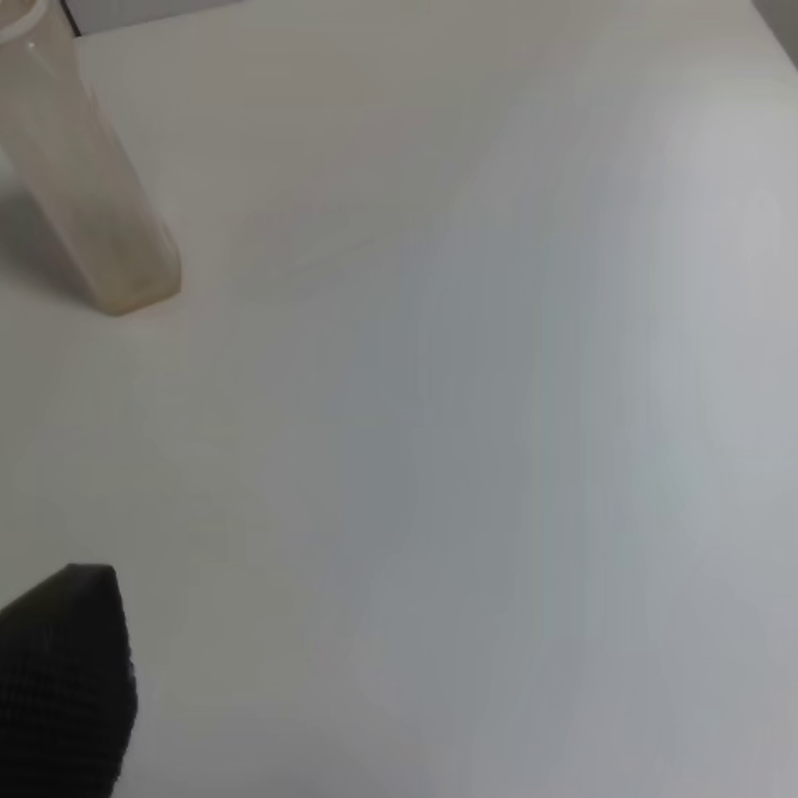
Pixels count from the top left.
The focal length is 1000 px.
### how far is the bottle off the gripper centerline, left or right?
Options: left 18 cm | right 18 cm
left 18 cm

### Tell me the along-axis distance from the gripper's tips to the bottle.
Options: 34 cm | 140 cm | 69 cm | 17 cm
34 cm

